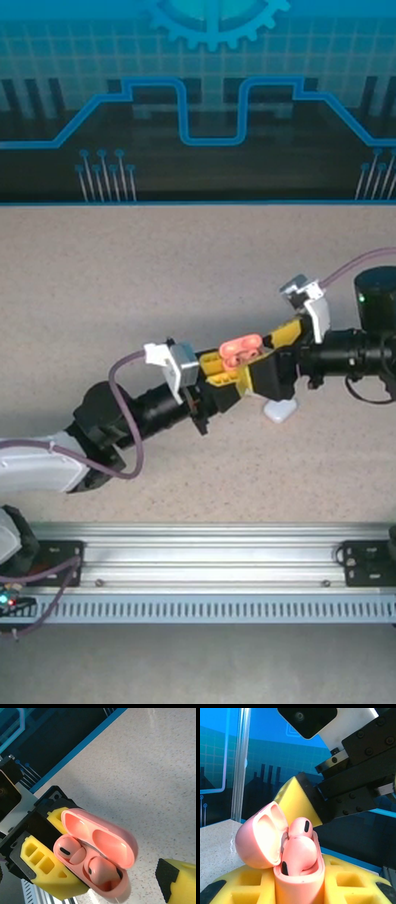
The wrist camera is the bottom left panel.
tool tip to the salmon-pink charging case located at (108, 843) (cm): 2
